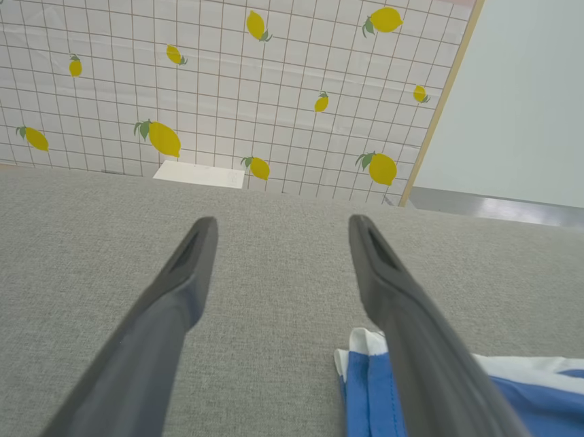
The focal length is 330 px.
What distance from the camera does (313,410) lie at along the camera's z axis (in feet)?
0.59

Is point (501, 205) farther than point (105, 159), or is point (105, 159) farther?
point (501, 205)

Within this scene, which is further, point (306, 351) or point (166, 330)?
point (306, 351)

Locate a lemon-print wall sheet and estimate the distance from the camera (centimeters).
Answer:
(175, 72), 72.7 centimeters

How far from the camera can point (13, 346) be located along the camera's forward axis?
0.18 meters

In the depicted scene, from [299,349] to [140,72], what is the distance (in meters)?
0.75

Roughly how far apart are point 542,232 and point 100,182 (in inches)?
21.08

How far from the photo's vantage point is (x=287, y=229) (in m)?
0.32

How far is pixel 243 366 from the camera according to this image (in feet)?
0.64

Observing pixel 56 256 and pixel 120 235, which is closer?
pixel 56 256

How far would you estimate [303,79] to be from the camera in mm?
759

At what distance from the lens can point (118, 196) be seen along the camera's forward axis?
32.4cm

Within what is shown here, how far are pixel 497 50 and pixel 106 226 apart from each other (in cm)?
105.6

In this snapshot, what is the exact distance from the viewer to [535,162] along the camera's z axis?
3.623 ft

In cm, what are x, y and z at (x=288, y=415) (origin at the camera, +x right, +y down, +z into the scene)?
(-0.2, 10.3, 17.7)

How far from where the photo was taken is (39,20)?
641 millimetres

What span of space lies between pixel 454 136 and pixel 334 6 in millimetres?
573

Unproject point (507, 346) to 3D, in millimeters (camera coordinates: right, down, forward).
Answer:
(152, 90, 244)
